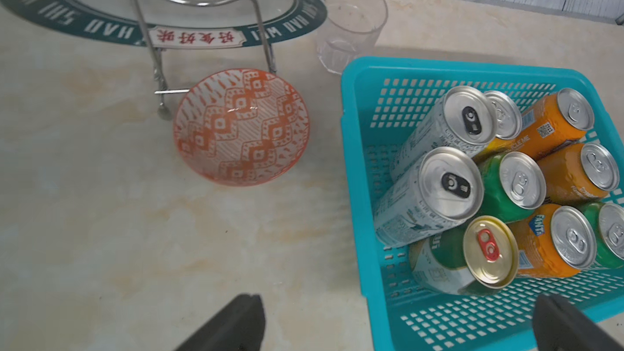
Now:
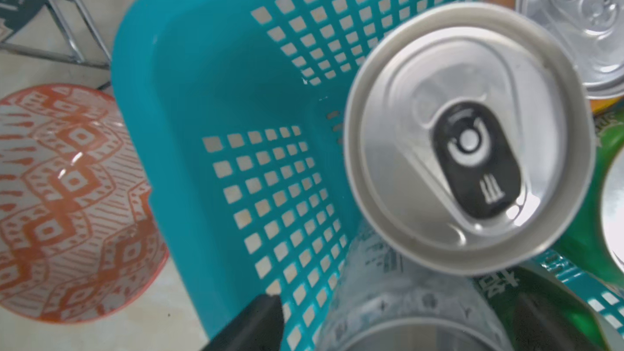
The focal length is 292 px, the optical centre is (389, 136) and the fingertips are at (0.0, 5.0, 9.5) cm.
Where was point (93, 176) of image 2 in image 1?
[251, 106]
